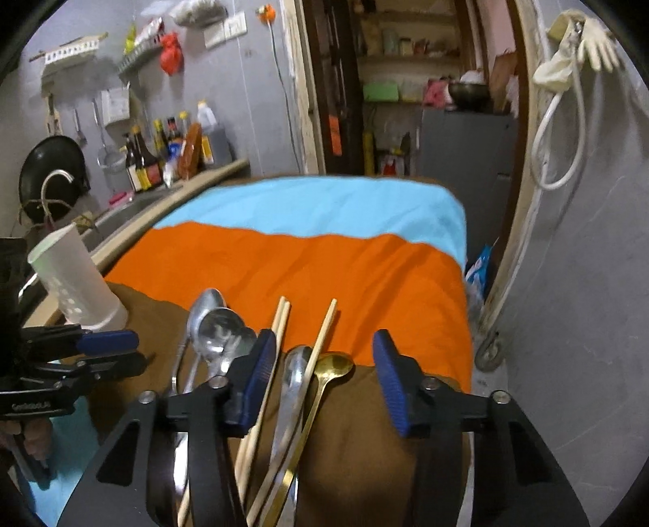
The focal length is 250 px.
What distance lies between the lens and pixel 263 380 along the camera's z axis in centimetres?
9.2

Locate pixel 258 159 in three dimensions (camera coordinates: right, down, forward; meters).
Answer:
(-0.222, -0.387, 0.786)

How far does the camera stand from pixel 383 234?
0.276 m

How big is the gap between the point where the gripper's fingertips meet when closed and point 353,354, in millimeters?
55

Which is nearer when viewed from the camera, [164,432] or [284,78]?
[164,432]

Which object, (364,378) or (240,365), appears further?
(364,378)

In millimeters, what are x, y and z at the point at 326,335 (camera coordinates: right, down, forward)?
(4, 50, 190)

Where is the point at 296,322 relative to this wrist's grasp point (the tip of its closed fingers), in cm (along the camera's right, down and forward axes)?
(-2.2, 0.7, 7.4)

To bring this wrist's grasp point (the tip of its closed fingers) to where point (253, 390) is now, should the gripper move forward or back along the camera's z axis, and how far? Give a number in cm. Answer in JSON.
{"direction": "back", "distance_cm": 5.0}

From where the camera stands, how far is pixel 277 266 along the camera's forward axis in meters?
0.266

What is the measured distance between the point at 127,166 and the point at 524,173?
1.409 meters

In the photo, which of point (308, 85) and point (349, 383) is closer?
point (349, 383)

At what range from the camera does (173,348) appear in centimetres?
18.6

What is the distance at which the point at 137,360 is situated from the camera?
12.8 centimetres

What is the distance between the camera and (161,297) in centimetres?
24.9

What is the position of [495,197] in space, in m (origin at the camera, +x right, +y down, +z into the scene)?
(0.794, -0.334, 0.903)

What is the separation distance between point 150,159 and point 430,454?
1.029 meters

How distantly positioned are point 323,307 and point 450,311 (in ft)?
0.367

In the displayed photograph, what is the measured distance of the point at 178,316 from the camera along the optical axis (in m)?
0.218

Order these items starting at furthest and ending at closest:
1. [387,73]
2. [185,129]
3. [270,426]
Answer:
[387,73]
[185,129]
[270,426]

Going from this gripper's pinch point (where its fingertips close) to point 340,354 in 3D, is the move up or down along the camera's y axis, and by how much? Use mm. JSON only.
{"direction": "down", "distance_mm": 23}

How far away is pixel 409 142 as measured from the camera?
1366 mm

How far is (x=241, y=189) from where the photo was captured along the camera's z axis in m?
0.438

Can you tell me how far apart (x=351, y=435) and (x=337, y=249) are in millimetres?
193

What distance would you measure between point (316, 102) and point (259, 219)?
554 mm

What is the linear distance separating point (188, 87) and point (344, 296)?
0.982m

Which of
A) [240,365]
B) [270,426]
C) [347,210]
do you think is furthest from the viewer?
[347,210]
